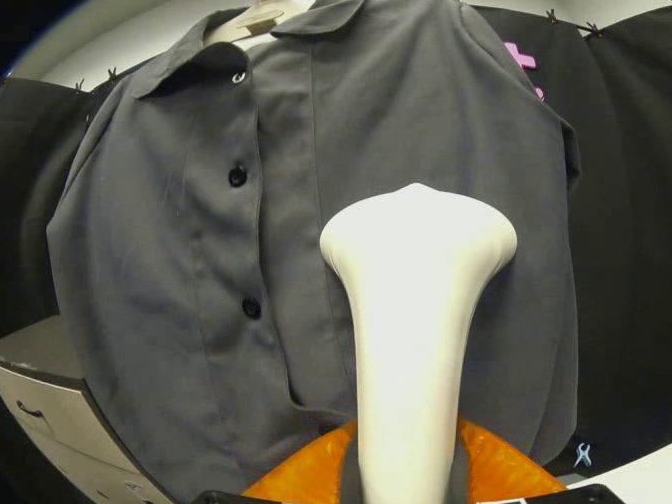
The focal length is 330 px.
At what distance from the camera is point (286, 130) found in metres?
0.213

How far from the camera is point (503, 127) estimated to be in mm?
181

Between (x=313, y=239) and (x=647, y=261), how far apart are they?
96.5 cm

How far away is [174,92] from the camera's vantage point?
0.783ft

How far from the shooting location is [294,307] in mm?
210

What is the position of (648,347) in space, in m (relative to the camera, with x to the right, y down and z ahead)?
(0.909, 0.304, 0.594)

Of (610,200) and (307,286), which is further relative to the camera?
(610,200)

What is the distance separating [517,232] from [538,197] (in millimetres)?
30

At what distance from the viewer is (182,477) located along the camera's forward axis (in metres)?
0.218

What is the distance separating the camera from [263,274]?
0.213 m

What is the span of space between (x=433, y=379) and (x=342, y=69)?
23.9cm

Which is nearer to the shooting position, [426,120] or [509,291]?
[509,291]

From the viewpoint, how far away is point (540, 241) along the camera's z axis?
6.81 inches

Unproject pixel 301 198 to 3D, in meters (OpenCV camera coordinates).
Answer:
(-0.023, -0.040, 0.212)

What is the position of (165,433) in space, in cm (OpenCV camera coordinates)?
(-17.1, 17.9, 22.7)

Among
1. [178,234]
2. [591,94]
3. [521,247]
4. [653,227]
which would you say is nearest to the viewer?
[521,247]

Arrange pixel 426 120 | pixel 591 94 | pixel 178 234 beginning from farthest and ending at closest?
pixel 591 94, pixel 178 234, pixel 426 120

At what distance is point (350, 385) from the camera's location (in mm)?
198

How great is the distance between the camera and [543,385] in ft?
0.572

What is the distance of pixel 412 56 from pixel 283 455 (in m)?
0.367

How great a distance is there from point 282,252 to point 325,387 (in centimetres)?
10.6

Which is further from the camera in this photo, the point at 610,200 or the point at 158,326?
the point at 610,200

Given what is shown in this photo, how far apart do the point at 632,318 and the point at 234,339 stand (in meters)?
1.033
